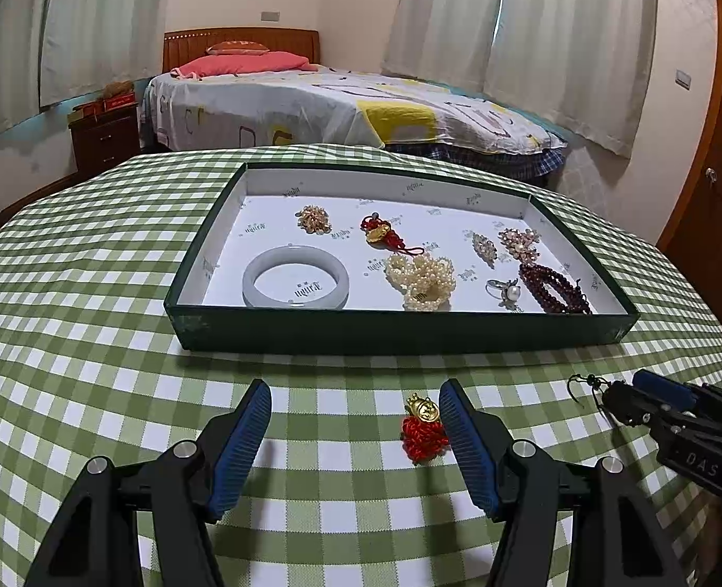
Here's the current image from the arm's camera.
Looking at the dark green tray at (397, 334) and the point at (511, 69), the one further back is the point at (511, 69).
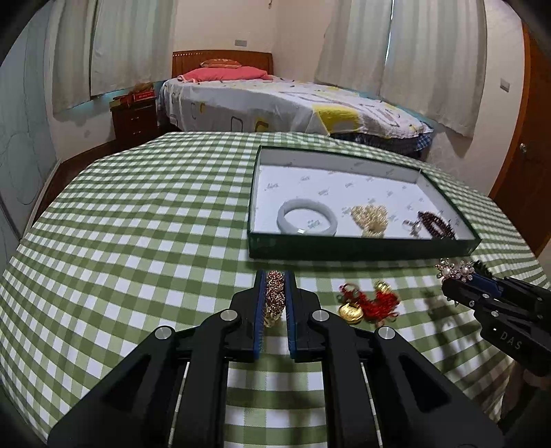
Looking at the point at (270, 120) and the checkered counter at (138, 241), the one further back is the point at (270, 120).
